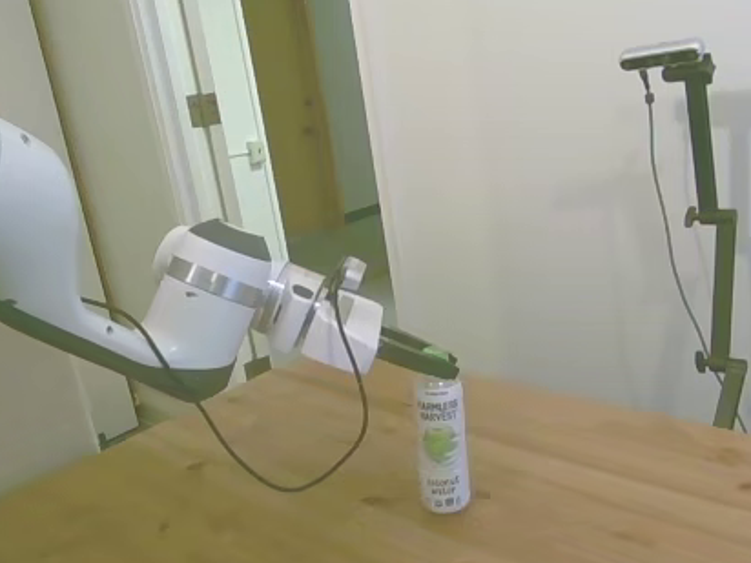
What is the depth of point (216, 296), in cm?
69.2
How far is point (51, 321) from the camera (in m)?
0.57
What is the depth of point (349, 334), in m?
0.73
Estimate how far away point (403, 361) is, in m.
0.81
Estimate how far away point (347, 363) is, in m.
0.73
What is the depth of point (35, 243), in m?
0.52
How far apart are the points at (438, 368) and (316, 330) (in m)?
0.16
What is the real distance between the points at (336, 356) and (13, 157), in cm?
34.6
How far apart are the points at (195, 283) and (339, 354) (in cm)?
15.8
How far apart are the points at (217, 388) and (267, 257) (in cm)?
13.7
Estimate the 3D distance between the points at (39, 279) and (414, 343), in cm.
42.1
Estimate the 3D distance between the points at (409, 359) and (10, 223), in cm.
43.0
